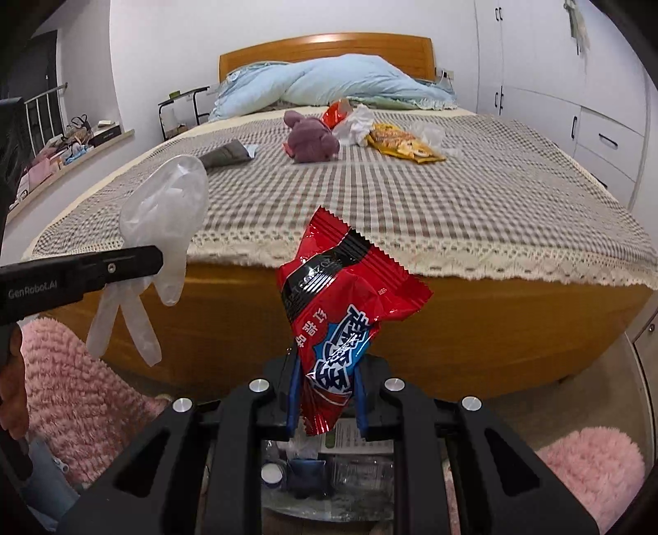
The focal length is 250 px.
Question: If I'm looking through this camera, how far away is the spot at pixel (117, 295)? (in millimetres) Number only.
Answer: 115

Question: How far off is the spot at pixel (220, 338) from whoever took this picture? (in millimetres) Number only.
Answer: 275

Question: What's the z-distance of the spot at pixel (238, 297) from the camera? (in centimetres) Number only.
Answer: 22.5

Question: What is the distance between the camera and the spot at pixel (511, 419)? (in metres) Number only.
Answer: 0.397

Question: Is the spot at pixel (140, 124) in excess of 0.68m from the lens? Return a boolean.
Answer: True

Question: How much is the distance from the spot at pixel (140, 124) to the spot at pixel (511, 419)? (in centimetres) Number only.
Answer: 265.5

